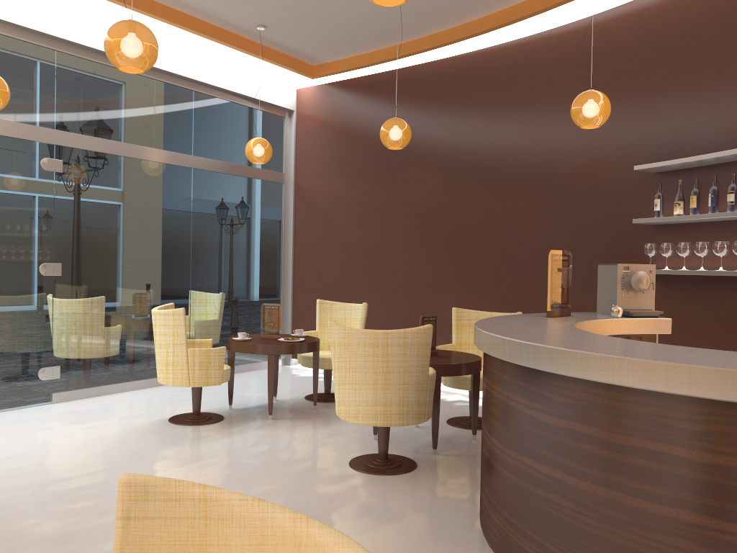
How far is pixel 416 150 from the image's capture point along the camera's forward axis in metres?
7.59

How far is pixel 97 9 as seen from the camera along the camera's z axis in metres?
6.30

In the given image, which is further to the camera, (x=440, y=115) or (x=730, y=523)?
(x=440, y=115)

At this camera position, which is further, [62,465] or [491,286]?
[491,286]

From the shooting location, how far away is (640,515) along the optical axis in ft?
7.12

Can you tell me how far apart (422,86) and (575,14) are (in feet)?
6.33

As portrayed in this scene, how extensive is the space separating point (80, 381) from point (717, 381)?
600 centimetres

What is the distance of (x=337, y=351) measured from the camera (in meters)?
4.27

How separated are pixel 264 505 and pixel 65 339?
5910 mm

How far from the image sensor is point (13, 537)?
10.5 feet

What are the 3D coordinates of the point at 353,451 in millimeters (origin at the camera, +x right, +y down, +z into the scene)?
(-116, 1312, 4779)

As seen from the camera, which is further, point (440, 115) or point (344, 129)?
point (344, 129)

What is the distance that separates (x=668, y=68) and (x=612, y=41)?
0.69 meters

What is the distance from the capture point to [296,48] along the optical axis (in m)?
7.70

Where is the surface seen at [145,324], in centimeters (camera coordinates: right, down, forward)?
(-245, 52, 700)

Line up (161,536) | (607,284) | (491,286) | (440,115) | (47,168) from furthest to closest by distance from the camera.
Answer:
(440,115) > (491,286) > (47,168) > (607,284) > (161,536)

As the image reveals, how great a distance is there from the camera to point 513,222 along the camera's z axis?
22.0 feet

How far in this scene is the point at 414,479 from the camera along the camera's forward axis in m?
4.19

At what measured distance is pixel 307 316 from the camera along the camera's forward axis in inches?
340

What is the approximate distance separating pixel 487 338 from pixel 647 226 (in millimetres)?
3294

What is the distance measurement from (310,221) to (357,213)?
79 cm

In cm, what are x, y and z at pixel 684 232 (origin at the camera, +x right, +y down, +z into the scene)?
(258, -36, 521)

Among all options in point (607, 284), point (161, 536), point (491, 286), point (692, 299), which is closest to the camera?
point (161, 536)
